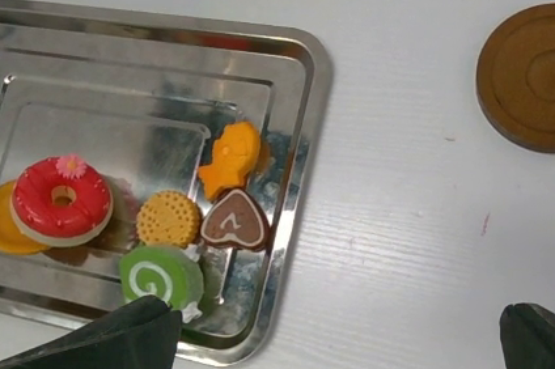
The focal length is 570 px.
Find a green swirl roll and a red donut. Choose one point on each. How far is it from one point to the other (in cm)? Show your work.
Green swirl roll: pixel (160, 276), depth ≈ 38.3 cm
Red donut: pixel (62, 198), depth ≈ 42.1 cm
Offset across the image ≈ 10.3 cm
Depth offset = 42.1 - 38.3 = 3.8 cm
Distance = √(offset across the image² + depth offset²) = √(10.3² + 3.8²) = 11.0 cm
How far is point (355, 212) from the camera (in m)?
0.410
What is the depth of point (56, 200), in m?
0.419
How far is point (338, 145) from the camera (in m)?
0.421
